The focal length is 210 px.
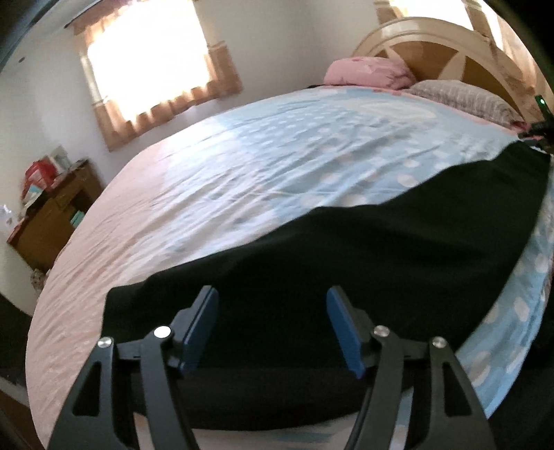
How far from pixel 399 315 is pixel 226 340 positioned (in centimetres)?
11.9

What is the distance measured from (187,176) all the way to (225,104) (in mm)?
1840

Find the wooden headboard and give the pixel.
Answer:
(440, 52)

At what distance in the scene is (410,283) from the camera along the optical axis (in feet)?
0.421

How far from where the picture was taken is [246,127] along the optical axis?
637 millimetres

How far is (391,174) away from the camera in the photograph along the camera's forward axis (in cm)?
25.3

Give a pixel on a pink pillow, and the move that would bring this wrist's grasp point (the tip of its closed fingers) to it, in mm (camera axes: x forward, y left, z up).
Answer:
(369, 71), offset (702, -549, 951)

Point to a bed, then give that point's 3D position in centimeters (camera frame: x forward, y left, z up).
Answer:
(242, 180), at (33.9, 4.7, 8.9)

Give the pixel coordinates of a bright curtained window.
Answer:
(149, 66)

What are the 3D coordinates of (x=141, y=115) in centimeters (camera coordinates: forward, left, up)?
(152.5, 126.1, 115.2)

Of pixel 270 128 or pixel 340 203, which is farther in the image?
pixel 270 128

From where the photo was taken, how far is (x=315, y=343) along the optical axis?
0.119 m

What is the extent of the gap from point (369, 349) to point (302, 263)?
102 millimetres

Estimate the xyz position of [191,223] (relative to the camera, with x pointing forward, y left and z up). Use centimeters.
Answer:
(28.2, 11.2, 1.5)

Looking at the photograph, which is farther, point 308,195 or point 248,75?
point 248,75

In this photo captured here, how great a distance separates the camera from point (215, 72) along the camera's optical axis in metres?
1.531

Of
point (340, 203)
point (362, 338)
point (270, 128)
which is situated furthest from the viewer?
point (270, 128)

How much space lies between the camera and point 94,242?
0.315 m

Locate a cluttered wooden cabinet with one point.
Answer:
(52,215)

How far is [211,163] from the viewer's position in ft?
1.483

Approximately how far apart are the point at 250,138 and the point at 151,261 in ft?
1.380

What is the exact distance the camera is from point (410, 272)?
0.134 meters
